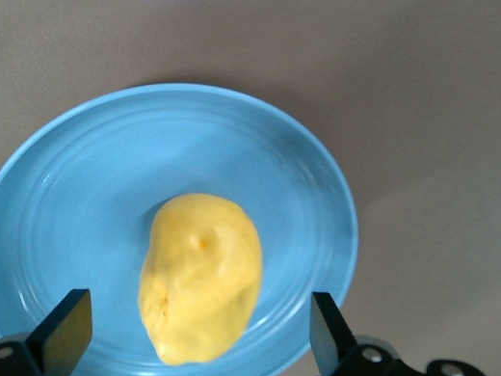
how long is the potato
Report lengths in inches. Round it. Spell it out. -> three inches
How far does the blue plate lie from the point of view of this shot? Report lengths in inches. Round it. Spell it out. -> eight inches
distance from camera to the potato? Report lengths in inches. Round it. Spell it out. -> seven inches
